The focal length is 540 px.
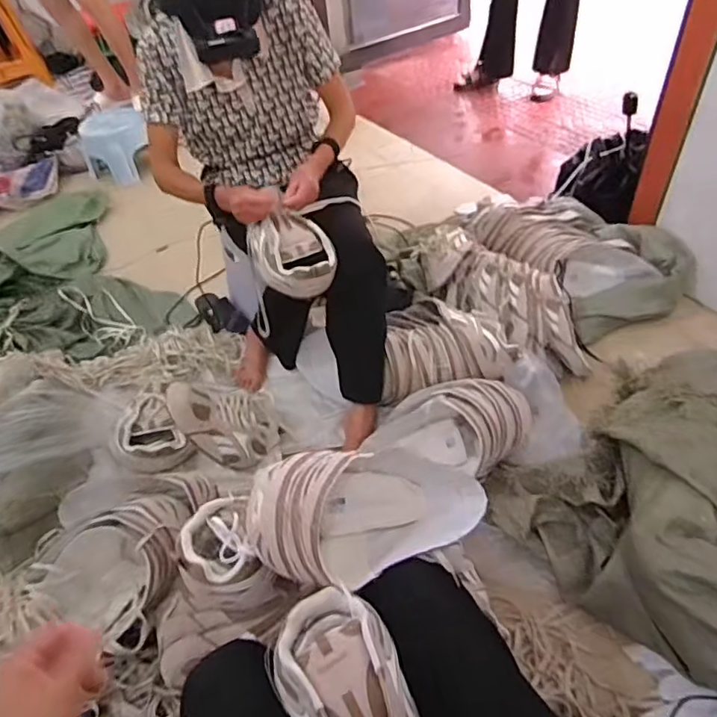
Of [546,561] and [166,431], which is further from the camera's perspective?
[166,431]

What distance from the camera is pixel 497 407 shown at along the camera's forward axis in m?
1.056

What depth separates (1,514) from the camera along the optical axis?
0.987 meters

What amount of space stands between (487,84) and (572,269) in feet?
5.108

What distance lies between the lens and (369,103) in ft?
8.428

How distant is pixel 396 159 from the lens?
204.7 centimetres

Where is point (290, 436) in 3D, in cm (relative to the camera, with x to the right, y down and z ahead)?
(-15.3, 17.5, 121.0)

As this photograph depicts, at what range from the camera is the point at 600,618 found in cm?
90.4

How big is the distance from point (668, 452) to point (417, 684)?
1.798ft

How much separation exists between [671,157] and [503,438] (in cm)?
82.6

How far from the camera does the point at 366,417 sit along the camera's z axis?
1.163m

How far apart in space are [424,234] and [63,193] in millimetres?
1462

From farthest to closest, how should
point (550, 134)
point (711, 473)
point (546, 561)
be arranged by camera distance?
point (550, 134) → point (546, 561) → point (711, 473)

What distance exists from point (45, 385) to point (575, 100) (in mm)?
2418

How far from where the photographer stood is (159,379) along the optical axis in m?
1.296

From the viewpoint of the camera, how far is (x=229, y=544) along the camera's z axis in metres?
0.670

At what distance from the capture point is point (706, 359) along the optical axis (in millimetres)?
1074

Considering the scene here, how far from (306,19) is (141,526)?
3.375 feet

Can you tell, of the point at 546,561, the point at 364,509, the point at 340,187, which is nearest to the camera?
the point at 364,509

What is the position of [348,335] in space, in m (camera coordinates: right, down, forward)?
(-0.022, -0.050, 1.175)

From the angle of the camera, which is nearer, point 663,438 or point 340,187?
point 663,438

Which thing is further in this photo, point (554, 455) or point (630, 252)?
point (630, 252)

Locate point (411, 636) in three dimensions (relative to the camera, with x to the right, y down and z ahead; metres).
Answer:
(0.058, 0.304, 0.591)
